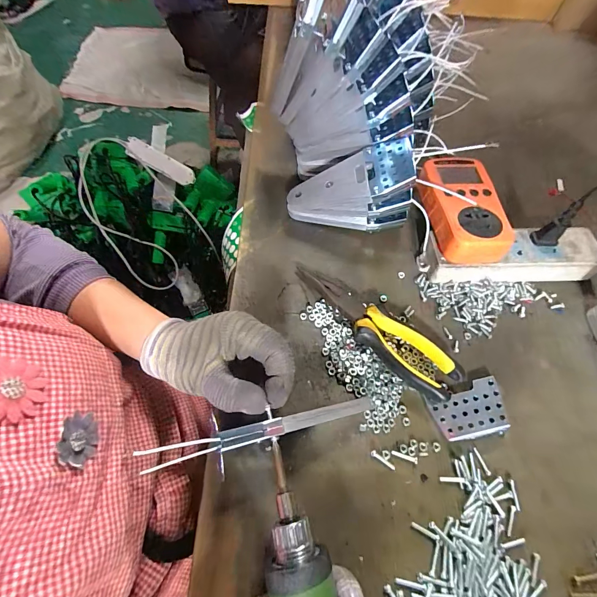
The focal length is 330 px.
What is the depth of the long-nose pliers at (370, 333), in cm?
33.4
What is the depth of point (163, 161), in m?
0.918
